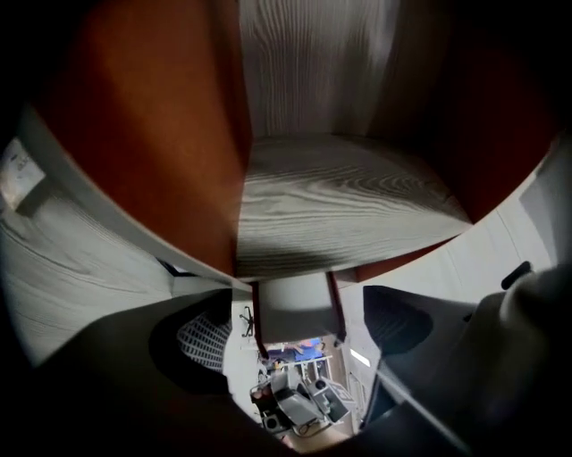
More than 10 cm between the camera and the surface at <377, 264>?
[1] No
[2] Yes
2
